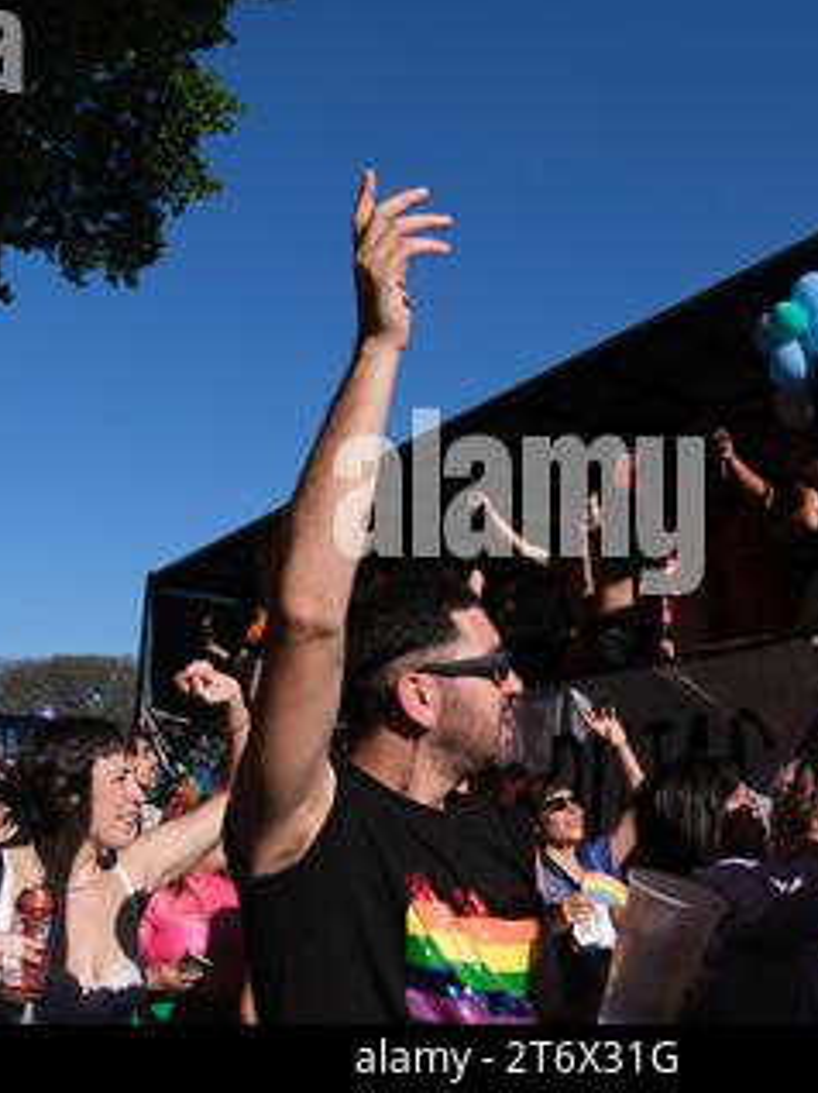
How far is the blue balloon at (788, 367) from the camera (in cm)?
600.4
